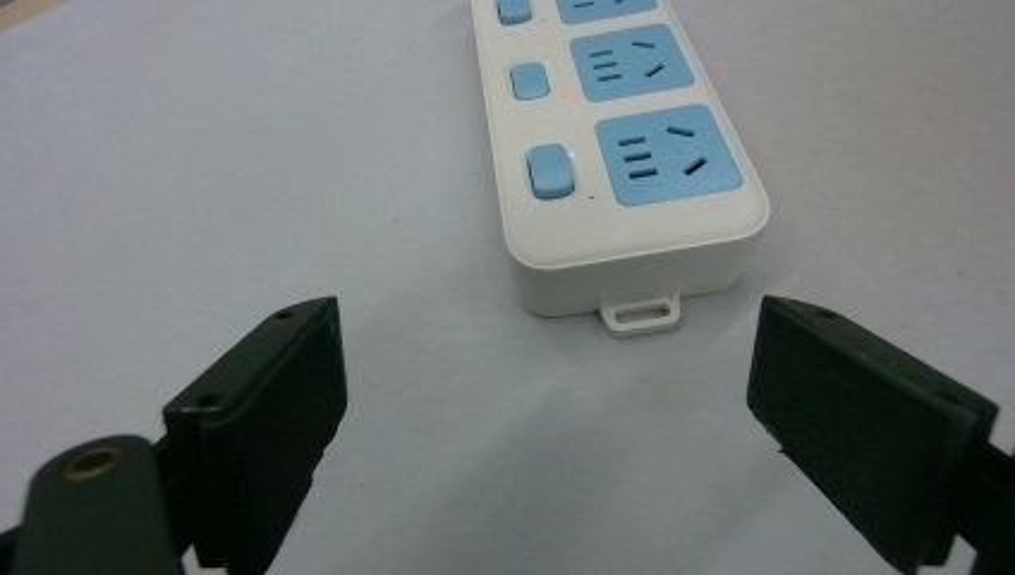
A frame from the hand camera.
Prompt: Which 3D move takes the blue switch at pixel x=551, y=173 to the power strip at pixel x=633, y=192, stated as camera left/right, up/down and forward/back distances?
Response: 2.2 cm to the right, 0.6 cm down and 0.4 cm back

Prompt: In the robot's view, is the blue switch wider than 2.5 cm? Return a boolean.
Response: False

